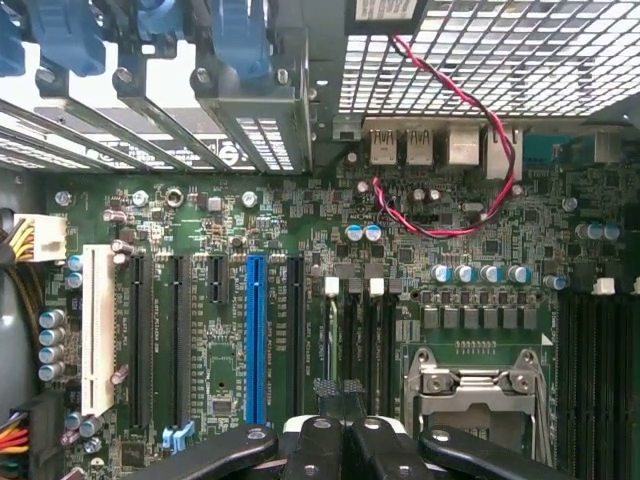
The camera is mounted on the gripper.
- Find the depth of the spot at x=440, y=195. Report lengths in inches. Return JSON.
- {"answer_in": 7.9}
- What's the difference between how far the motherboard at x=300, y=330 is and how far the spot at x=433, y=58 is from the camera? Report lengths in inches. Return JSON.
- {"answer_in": 3.4}
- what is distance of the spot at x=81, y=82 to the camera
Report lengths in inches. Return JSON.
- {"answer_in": 4.0}
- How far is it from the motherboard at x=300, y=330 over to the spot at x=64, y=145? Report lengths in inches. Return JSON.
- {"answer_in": 5.3}
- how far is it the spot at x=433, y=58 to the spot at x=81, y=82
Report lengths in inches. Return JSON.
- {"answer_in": 4.0}
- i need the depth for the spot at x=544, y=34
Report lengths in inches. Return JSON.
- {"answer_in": 4.2}
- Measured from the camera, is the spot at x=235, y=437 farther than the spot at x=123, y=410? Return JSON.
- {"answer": false}
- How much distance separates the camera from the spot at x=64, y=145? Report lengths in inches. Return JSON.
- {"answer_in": 6.2}
